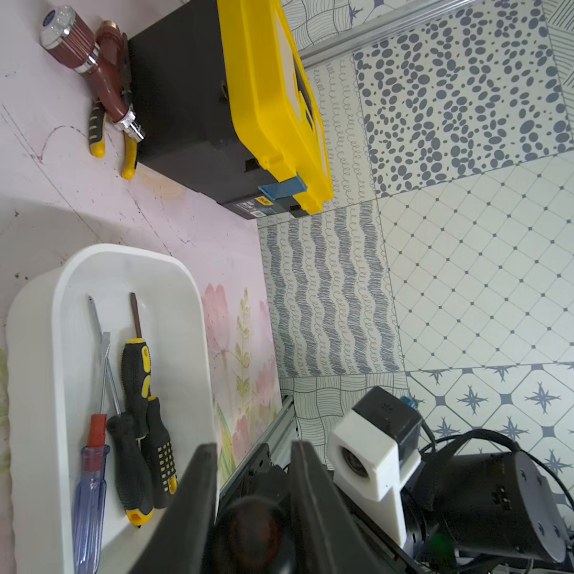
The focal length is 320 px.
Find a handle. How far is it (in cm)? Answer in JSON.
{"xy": [133, 481], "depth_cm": 26.9}
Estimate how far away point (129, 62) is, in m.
0.36
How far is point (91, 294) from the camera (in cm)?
28.6
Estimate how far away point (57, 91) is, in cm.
28.6
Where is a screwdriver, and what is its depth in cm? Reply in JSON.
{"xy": [155, 443], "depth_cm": 30.4}
